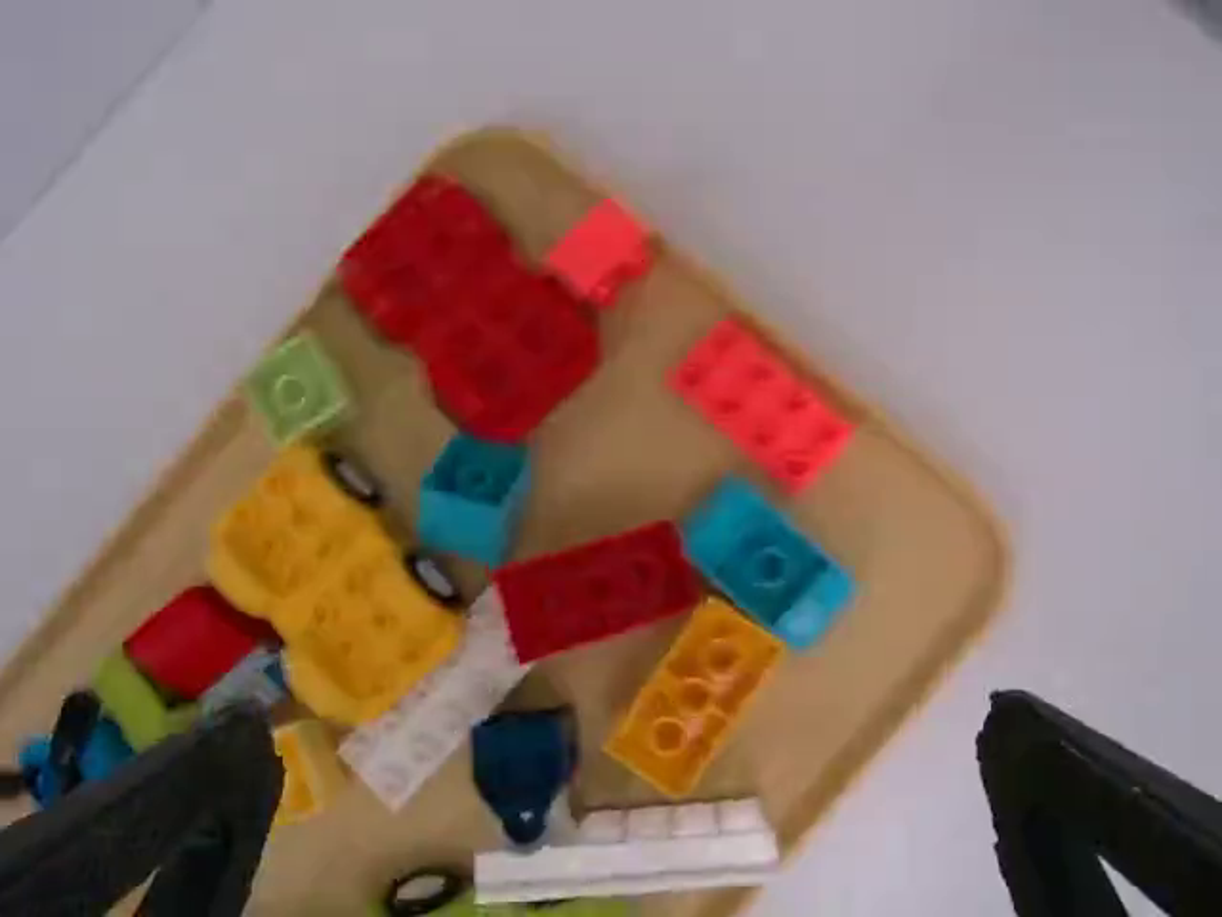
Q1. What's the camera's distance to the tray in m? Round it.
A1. 0.28 m

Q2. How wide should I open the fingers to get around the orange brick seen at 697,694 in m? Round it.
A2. 0.03 m

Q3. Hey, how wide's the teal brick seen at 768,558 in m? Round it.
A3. 0.03 m

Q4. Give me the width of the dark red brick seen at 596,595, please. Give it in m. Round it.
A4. 0.03 m

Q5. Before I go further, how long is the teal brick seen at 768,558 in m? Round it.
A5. 0.06 m

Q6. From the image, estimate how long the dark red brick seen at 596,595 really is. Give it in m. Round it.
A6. 0.06 m

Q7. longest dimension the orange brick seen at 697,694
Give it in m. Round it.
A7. 0.06 m

